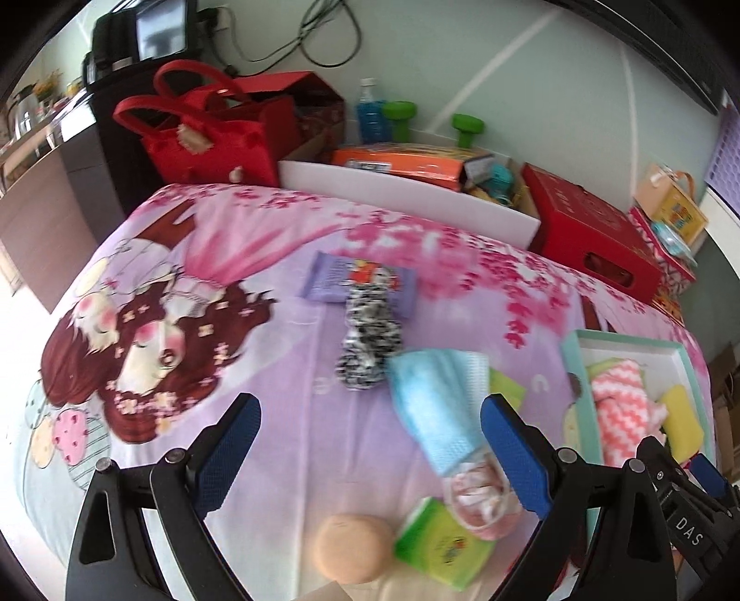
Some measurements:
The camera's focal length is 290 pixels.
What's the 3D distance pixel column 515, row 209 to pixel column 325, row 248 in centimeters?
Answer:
36.3
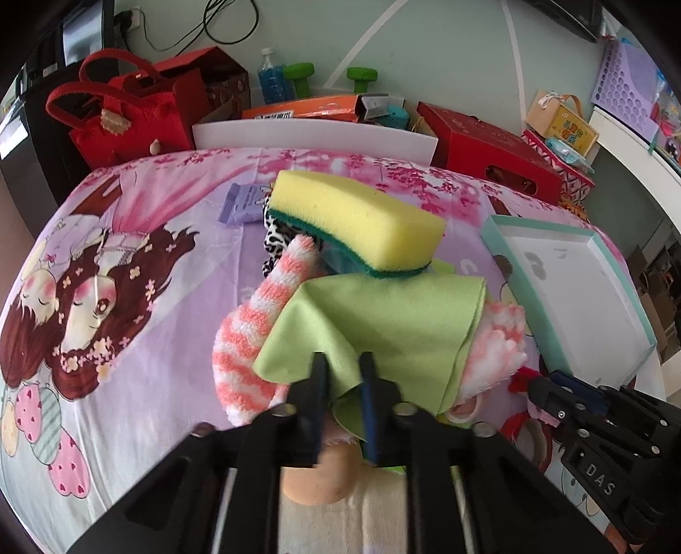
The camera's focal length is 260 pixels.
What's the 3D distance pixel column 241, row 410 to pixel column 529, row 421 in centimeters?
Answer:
19.5
